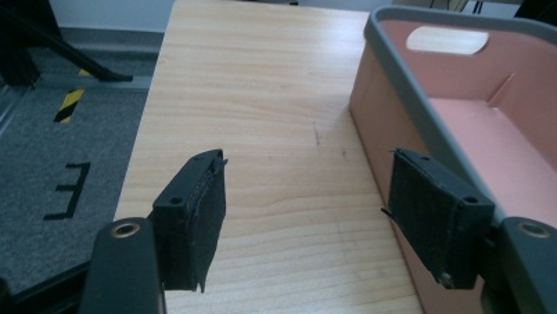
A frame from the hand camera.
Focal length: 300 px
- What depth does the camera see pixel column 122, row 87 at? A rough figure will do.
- I'd estimate 120 cm.
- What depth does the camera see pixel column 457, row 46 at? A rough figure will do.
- I'd estimate 43 cm.
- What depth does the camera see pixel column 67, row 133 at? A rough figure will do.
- I'd estimate 101 cm.
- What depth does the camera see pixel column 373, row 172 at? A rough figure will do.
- I'd estimate 25 cm.
